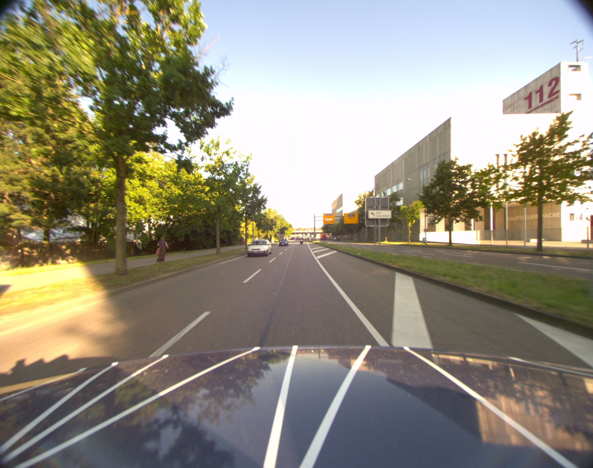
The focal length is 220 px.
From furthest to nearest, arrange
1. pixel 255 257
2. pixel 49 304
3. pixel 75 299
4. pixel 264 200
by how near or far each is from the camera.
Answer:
1. pixel 264 200
2. pixel 255 257
3. pixel 75 299
4. pixel 49 304

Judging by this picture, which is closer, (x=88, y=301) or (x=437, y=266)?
(x=88, y=301)

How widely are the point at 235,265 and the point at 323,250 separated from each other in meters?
13.6

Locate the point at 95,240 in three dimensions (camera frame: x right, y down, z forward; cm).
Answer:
(-1925, 68, 2058)

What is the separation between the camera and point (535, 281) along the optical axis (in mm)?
5969

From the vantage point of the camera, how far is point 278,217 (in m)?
55.2

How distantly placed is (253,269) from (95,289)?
6.17 m

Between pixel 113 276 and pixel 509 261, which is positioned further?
pixel 509 261

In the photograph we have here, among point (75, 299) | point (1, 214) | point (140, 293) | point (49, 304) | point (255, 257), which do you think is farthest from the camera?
point (255, 257)

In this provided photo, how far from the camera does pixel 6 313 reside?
463 centimetres

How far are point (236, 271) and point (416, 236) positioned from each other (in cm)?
4730

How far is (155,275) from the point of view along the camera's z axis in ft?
29.4

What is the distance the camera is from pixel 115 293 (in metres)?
6.18

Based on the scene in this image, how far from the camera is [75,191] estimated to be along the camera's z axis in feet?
44.7

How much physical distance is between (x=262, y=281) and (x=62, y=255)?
19.7m

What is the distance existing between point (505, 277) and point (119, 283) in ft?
42.1

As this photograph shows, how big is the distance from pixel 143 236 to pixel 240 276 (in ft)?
55.0

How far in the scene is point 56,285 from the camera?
735 cm

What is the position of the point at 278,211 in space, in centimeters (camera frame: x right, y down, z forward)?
(-491, -592, 5832)

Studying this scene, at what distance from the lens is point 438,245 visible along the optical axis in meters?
33.7

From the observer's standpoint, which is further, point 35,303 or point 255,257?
point 255,257

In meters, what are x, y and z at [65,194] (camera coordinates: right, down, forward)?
(-14.53, -2.49, 13.52)

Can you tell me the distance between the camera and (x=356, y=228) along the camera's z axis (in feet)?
245
